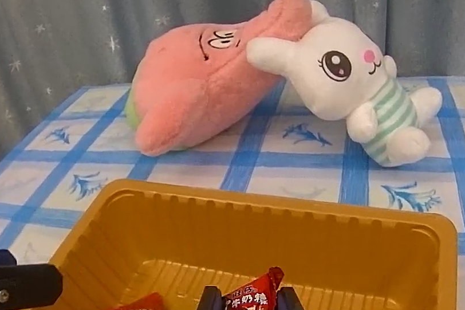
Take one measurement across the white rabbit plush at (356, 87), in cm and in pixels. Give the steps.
True span ≈ 15.1 cm
Endpoints: (298, 41), (430, 145)
Apparent span = √((430 - 298)² + (145 - 41)²) = 168 px
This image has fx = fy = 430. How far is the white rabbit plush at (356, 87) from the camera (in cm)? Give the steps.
Distance = focal length · true span / apparent span = 430 · 15.1 / 168 = 38.6 cm
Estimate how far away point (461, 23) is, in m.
0.505
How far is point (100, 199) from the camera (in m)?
0.332
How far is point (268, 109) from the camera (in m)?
0.542
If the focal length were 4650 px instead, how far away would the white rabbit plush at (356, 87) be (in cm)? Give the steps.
Distance = focal length · true span / apparent span = 4650 · 15.1 / 168 = 417.9 cm
